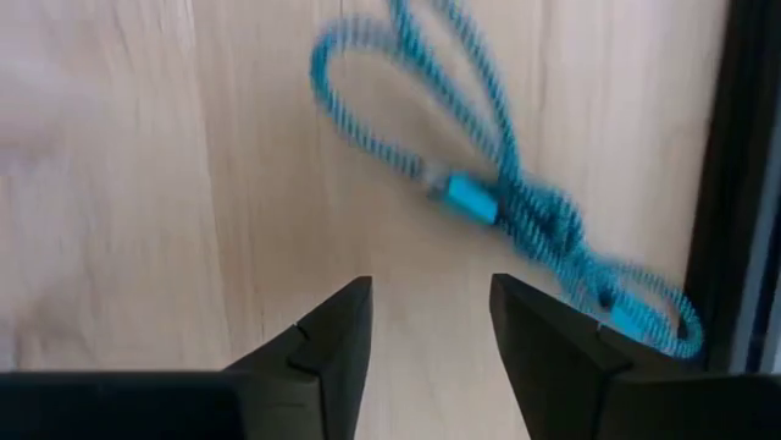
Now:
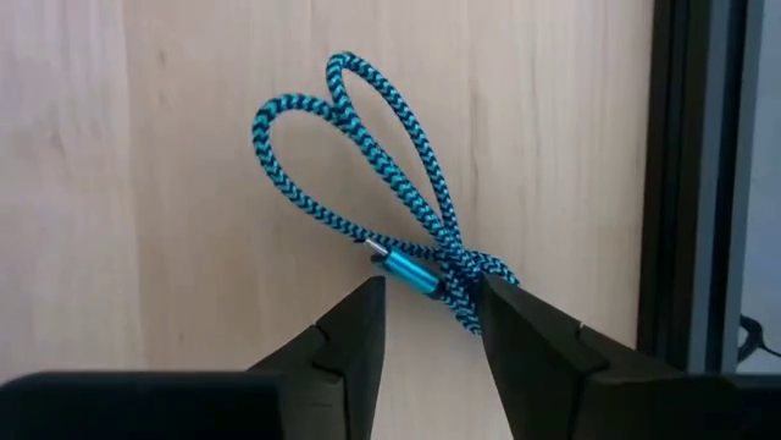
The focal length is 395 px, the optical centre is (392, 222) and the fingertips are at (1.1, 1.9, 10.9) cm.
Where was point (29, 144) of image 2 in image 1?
[92, 34]
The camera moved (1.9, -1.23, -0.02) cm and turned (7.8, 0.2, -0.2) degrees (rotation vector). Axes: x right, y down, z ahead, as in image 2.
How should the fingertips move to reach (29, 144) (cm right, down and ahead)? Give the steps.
Match in image 1: (92, 34)
Lens distortion: small
Corrected for the turn = (92, 34) rotated by (-7.8, -0.2, 0.2) degrees = (106, 95)
Parallax in x = 106 - 29 = 77 px
Pixels from centre = 106 - 392 = -286 px
Depth = (focal length * move right - pixels from centre * move ahead) / parallax = (395 * 1.9 - (-286) * (-0.02)) / 77 = (750.5 - 5.72) / 77 = 744.78 / 77 = 9.7 cm
Right of the camera = (x - centre x) * depth / focal length = (29 - 392) * 9.7 / 395 = -8.9 cm
Down from the camera = (y - centre y) * depth / focal length = (144 - 222) * 9.7 / 395 = -1.9 cm
From the fingertips = (right, down, depth) - fingertips = (-8.9, -1.9, 9.7) - (1.1, 1.9, 10.9) = (-10.0, -3.8, -1.2) cm
Between the fingers? no
